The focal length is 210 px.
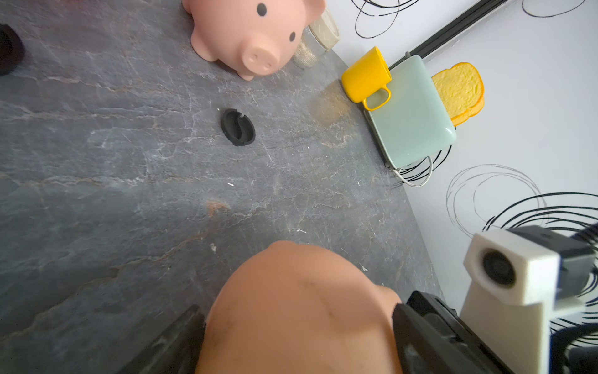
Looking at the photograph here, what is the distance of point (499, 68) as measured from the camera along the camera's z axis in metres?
0.587

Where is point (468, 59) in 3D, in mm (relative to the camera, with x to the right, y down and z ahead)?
(503, -354, 632)

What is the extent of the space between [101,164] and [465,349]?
0.245 metres

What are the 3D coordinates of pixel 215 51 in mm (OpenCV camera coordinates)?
(-78, -117, 195)

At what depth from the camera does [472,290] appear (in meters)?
0.152

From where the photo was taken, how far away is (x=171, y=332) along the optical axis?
0.072m

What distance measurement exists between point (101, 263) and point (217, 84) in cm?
17.0

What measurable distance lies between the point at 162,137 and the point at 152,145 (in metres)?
0.010

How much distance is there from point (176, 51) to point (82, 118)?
0.102 metres

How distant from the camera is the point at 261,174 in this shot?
0.700 feet

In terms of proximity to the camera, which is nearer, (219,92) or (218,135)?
(218,135)

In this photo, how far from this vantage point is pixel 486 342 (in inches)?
5.74

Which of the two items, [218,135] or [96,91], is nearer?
[96,91]

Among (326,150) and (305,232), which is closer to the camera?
(305,232)

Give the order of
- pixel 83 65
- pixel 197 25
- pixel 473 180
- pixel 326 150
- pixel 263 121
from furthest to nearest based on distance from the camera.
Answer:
pixel 473 180, pixel 326 150, pixel 263 121, pixel 197 25, pixel 83 65

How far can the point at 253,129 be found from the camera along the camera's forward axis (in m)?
0.216

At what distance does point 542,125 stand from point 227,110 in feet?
2.457

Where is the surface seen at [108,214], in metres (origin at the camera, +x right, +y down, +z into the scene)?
(-0.105, 0.014, 0.114)

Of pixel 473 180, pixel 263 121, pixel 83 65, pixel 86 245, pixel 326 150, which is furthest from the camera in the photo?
pixel 473 180

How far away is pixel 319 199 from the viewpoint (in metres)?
0.278

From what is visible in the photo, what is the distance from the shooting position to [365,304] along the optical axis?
9.3cm

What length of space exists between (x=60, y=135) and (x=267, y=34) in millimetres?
154

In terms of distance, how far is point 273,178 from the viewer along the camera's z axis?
0.225m
